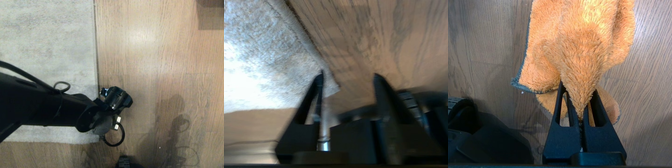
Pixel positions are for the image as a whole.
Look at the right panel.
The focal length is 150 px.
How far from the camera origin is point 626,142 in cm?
52.8

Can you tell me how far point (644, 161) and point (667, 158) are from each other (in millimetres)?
81

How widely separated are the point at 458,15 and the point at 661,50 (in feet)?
1.842

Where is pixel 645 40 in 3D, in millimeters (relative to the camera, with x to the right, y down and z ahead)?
(233, -118, 404)

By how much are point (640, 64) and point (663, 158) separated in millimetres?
378

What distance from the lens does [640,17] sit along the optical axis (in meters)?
0.383

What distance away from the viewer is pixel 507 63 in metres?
0.456

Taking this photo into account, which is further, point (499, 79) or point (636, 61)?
point (499, 79)

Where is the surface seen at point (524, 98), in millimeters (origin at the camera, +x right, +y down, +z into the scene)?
(-118, 47, 497)

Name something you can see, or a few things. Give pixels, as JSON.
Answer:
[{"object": "cloth", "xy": [580, 46]}]

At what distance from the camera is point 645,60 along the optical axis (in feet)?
1.386

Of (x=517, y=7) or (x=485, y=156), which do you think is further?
(x=517, y=7)

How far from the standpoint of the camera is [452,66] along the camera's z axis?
1.544ft

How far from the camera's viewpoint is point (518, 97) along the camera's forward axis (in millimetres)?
497

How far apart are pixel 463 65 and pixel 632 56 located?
19.89 inches

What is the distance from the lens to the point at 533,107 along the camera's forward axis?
1.661ft

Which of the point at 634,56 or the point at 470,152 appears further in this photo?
the point at 634,56

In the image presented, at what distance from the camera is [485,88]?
0.492m
